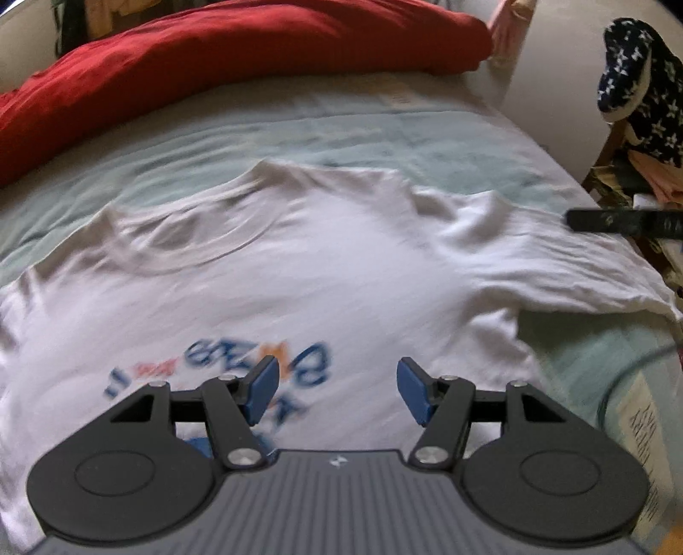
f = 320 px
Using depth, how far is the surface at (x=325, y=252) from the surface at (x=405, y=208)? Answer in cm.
8.7 centimeters.
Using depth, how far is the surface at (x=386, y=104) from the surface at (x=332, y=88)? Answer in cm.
8.7 centimeters.
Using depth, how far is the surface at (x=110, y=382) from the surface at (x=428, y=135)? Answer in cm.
40.7 centimeters.
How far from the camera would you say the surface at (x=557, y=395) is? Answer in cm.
18.0 centimeters.
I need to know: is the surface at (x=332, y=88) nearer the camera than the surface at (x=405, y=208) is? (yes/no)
No.
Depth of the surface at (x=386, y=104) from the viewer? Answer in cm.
39.2 centimeters.
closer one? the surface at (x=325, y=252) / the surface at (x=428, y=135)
The surface at (x=325, y=252).
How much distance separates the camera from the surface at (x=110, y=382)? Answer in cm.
15.4 centimeters.
